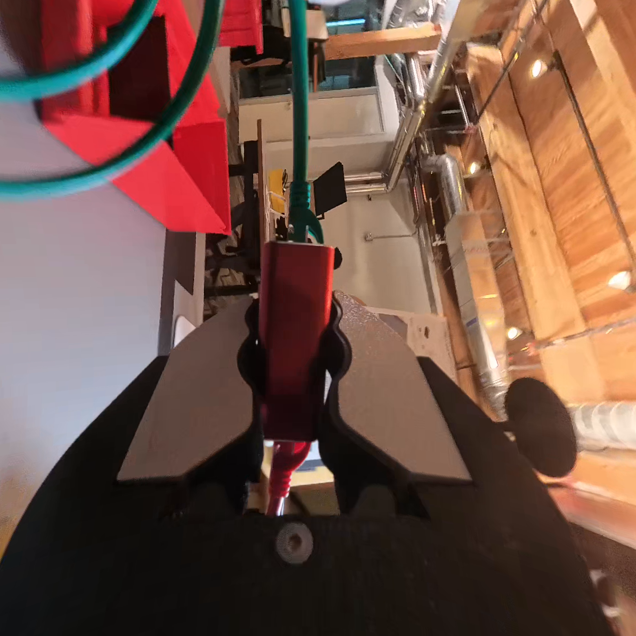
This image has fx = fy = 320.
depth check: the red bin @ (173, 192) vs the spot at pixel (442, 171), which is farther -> The spot at pixel (442, 171).
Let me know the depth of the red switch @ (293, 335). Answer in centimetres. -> 10.1 cm, roughly.
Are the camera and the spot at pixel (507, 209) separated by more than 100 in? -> yes
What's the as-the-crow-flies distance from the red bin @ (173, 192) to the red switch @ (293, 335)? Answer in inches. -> ~14.4 in
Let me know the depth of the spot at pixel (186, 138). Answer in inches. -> About 21.2 in from the camera.
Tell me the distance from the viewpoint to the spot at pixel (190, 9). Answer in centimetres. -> Approximately 59.2 cm.
